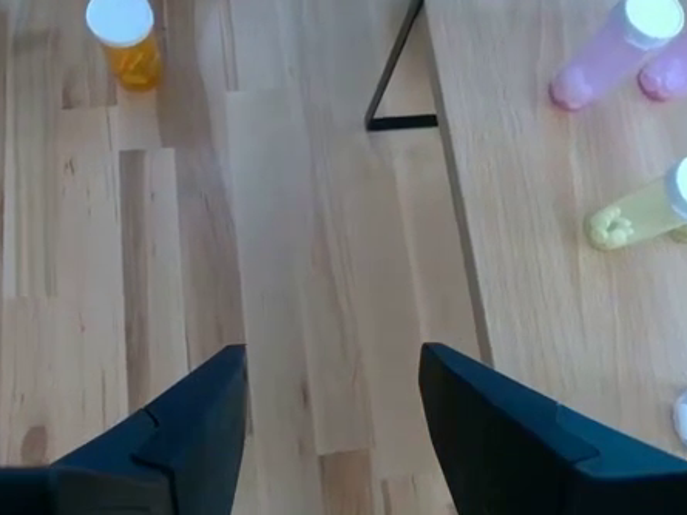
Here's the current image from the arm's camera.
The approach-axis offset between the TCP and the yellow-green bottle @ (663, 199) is 10.6 cm.
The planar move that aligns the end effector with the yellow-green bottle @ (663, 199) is 14.0 cm right and 1.5 cm up.
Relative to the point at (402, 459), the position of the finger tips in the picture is higher.
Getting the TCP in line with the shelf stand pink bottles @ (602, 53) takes 13.2 cm right and 7.3 cm up.
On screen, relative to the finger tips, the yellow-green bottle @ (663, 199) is higher.
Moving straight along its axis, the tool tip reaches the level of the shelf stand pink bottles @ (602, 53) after 15.7 cm.
